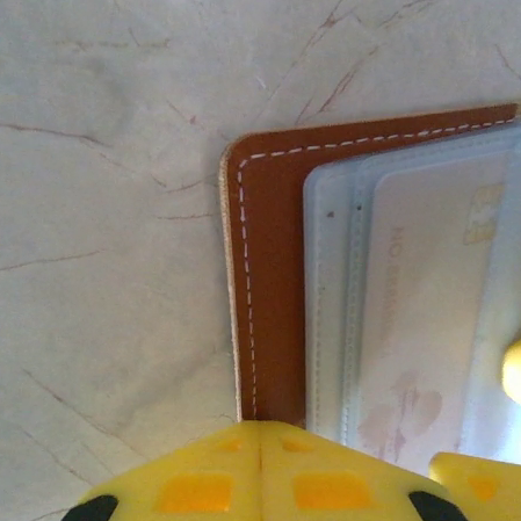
the brown wallet sideways correction = right 0.1 centimeters
Image vertical correction to aim the jaws at the brown wallet = up
